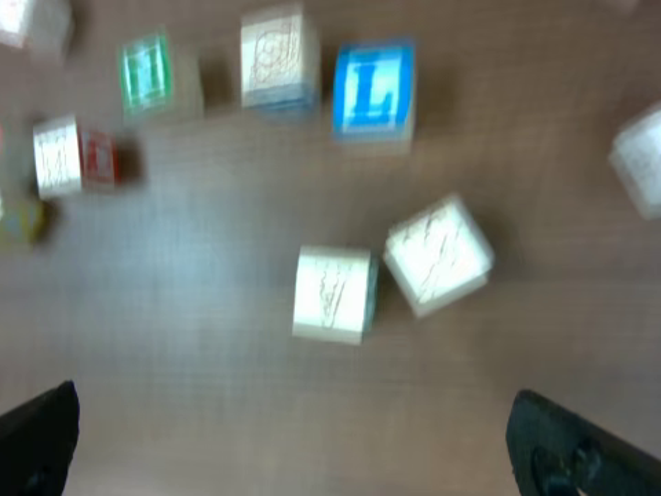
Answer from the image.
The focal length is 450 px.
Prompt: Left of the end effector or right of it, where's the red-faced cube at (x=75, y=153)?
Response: left

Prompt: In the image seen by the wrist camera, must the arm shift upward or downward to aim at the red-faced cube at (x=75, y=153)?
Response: up

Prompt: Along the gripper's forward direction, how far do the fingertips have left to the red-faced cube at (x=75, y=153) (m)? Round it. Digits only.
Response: 0.16

